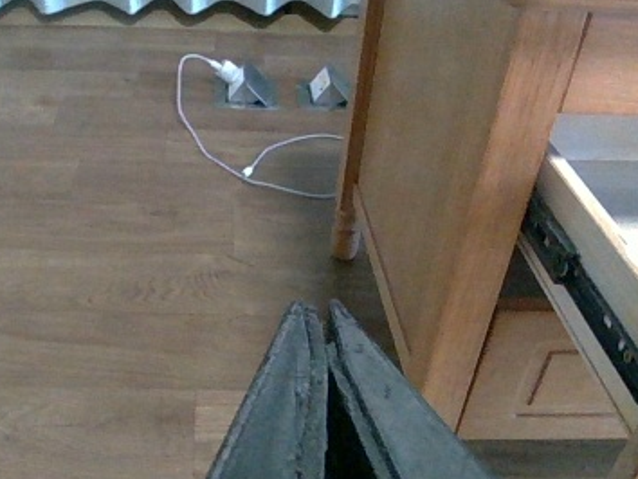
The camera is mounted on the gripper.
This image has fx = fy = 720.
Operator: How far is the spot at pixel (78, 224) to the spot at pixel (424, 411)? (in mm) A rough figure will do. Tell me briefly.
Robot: About 1002 millimeters apart.
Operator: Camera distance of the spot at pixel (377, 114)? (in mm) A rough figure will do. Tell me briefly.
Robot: About 769 millimeters.
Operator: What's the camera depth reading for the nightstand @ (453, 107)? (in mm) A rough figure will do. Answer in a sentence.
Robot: Its depth is about 503 millimeters.
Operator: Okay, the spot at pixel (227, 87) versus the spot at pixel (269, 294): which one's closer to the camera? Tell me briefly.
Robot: Closer: the spot at pixel (269, 294)
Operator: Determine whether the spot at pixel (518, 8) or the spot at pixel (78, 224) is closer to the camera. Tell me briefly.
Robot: the spot at pixel (518, 8)
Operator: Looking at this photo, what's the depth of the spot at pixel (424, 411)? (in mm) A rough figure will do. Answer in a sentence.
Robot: It's 80 millimeters away.
